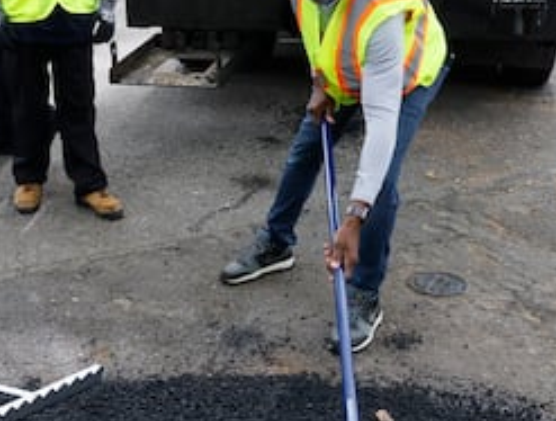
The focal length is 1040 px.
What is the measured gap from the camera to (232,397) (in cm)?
320

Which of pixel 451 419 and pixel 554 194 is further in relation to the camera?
pixel 554 194

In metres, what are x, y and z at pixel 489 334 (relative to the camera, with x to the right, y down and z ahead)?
(0.73, 0.43, 3.66)

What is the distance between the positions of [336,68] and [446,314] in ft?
3.41

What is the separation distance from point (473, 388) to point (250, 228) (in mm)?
1506

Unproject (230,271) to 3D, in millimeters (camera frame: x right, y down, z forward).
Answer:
(-184, 234, 4000)

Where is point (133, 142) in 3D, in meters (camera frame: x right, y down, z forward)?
(-0.79, -0.37, 5.67)

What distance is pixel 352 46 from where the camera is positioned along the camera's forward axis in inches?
124

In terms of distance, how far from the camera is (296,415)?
10.2 ft

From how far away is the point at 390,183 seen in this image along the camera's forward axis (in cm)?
348

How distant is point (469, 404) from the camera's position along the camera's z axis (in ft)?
10.5

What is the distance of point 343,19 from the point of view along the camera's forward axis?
3138 millimetres

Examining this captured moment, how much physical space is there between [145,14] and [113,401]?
3.41 meters

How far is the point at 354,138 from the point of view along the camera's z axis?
578cm

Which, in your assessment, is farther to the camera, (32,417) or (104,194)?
(104,194)

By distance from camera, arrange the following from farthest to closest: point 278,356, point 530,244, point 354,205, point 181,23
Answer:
point 181,23 > point 530,244 > point 278,356 > point 354,205

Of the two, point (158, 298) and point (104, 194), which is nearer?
point (158, 298)

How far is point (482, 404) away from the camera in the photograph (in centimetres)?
321

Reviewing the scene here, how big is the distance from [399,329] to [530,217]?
1.34m

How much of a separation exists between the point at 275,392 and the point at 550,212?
2.08 metres

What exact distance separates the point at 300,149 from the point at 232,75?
3.26 meters

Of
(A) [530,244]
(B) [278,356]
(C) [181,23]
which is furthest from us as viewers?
(C) [181,23]

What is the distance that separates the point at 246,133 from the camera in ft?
19.2
